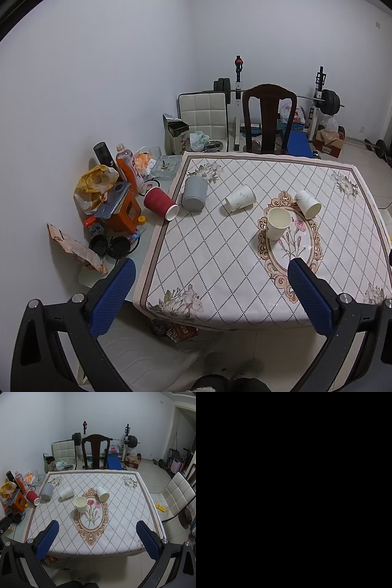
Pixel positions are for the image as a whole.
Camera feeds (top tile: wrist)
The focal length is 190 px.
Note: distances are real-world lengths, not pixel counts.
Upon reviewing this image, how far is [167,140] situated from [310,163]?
977 millimetres

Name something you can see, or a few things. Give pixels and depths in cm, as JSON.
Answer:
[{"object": "cream paper cup", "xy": [277, 223], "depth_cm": 48.2}, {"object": "red cup", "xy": [160, 203], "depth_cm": 61.3}, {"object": "grey cup", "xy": [194, 197], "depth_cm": 60.4}, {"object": "patterned tablecloth", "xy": [218, 259], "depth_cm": 52.0}, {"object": "orange box", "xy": [120, 211], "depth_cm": 55.4}, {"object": "white paper cup", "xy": [240, 199], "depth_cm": 59.7}]

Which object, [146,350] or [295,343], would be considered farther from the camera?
[295,343]

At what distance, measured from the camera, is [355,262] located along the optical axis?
40.8 cm

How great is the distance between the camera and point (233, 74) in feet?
6.364

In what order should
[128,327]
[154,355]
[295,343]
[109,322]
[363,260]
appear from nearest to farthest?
[109,322] < [363,260] < [154,355] < [128,327] < [295,343]

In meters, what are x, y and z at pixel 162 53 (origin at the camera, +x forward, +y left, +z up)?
(1.014, 0.260, 1.014)

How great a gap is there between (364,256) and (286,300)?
13.51 inches

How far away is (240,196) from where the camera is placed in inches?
23.54

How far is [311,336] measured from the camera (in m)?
0.743

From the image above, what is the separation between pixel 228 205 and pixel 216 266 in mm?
211

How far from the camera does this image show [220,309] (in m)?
0.416

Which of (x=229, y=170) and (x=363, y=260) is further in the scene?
(x=229, y=170)

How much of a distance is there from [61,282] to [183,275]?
1.437ft

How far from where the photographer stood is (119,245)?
589 millimetres

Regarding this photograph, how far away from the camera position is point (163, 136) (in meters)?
1.272

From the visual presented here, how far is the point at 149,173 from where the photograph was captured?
0.809 m

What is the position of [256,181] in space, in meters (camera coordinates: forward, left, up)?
(0.718, -0.242, 0.060)
